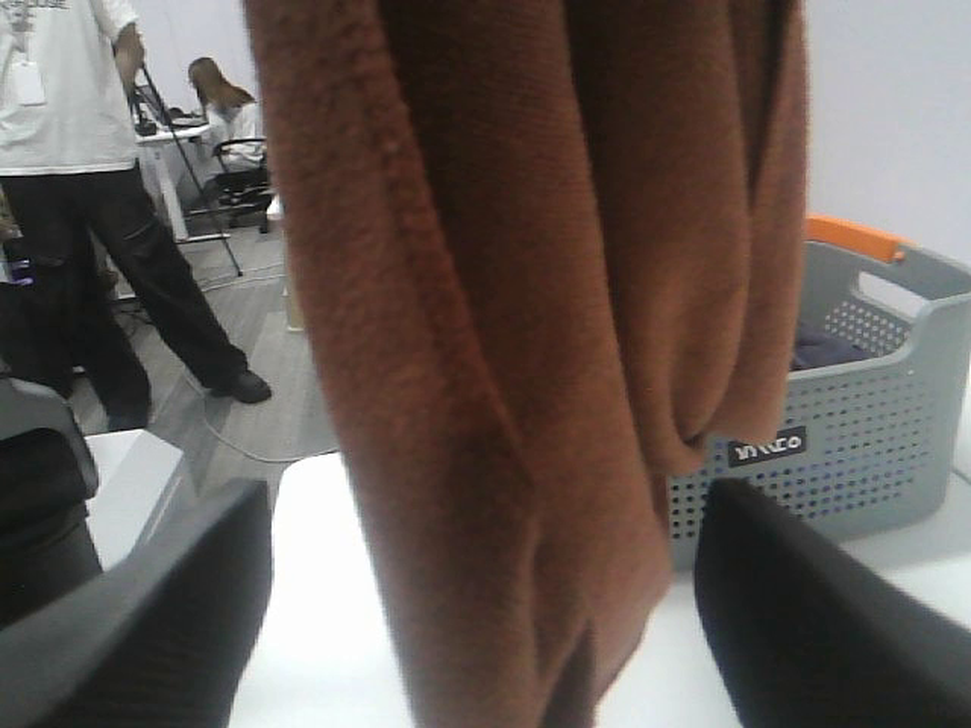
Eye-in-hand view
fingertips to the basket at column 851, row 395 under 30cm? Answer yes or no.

No.

